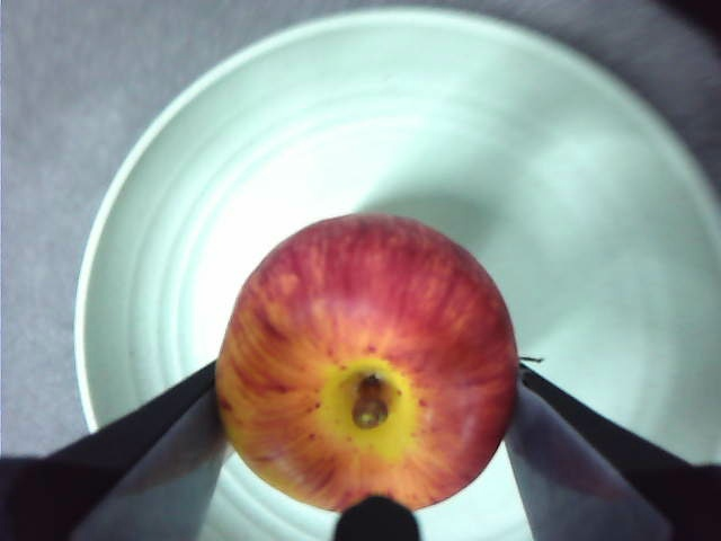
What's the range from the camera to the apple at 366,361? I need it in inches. Around 4.1 in.
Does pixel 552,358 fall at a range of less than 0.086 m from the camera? Nope.
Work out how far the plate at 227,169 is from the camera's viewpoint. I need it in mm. Around 172 mm.
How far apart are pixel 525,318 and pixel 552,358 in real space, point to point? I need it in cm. Around 1.6 cm.
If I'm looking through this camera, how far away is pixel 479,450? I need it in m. Around 0.110 m.
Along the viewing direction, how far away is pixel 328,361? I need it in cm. Around 10.3 cm.
